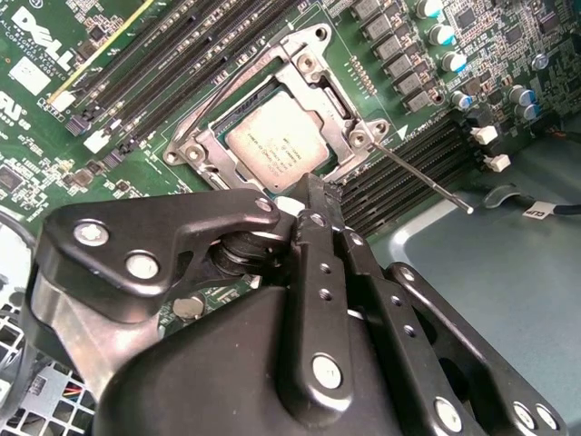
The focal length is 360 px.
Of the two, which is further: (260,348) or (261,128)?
(261,128)

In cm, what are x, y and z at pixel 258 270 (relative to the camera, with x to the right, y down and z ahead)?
(-1.0, 1.7, 11.4)

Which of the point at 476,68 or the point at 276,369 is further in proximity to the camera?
the point at 476,68

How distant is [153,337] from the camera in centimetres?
6.9

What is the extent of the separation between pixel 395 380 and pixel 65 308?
0.220ft

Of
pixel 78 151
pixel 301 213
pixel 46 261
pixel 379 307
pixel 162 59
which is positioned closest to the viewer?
pixel 46 261

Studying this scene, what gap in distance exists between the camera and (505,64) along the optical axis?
6.99 inches

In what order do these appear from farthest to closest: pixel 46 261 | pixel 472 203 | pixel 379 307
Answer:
pixel 472 203
pixel 379 307
pixel 46 261

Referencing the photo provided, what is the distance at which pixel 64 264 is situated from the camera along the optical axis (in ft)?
0.215

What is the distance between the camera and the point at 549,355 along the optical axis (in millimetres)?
135

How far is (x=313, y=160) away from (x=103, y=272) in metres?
0.136

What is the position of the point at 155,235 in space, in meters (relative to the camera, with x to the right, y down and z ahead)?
(-0.030, 0.004, 0.080)

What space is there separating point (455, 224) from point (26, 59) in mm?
229

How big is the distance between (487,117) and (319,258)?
132 mm

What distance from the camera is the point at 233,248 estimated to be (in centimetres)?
11.0

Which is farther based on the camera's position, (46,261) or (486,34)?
(486,34)

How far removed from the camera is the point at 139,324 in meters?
0.070

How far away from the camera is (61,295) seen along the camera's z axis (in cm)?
6.9

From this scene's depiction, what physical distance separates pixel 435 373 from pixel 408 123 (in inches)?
5.70

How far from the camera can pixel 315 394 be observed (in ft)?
0.196

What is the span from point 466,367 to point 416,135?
5.10 inches

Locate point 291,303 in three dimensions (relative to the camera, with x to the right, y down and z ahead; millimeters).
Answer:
(1, 20, 82)

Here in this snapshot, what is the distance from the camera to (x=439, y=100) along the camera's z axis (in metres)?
0.184
